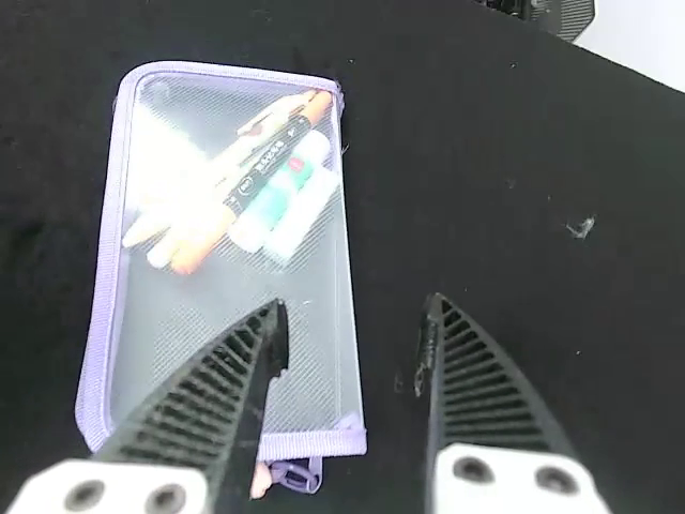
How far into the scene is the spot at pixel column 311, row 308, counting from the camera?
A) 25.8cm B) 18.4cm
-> A)
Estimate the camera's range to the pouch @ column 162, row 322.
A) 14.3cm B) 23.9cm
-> B)
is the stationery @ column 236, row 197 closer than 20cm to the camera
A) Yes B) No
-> B)
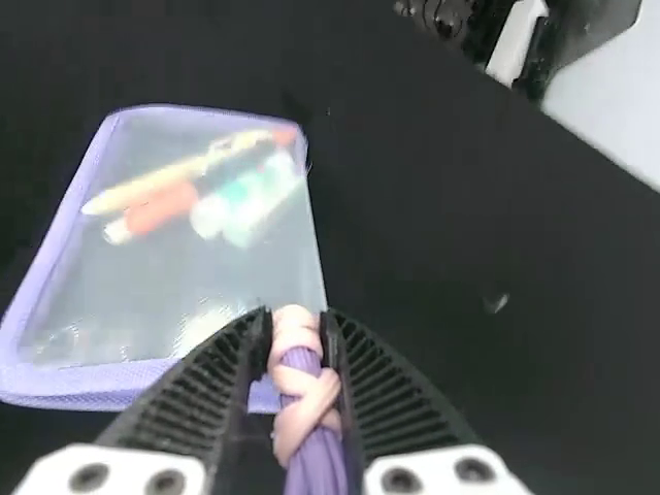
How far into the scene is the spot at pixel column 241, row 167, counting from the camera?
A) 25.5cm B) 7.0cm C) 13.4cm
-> A)
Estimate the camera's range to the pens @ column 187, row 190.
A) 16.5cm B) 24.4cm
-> B)
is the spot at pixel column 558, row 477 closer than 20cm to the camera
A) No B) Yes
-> A)
